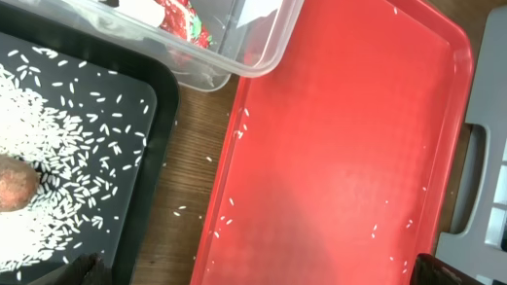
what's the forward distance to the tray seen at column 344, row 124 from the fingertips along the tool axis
Around 0.243 m

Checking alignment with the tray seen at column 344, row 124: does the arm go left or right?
Right

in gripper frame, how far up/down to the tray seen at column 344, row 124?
0.042 m down

